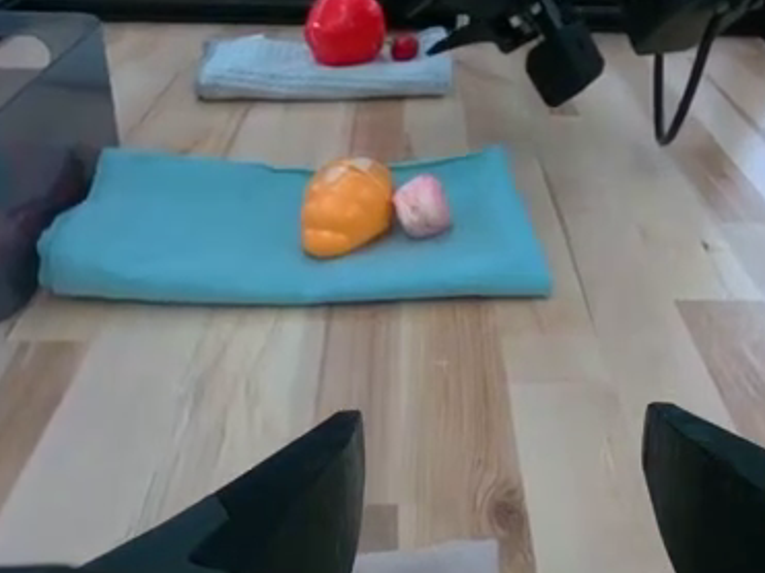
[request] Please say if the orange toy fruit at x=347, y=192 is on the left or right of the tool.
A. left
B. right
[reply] A
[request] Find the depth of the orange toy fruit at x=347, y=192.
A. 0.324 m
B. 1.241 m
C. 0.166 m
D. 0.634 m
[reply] A
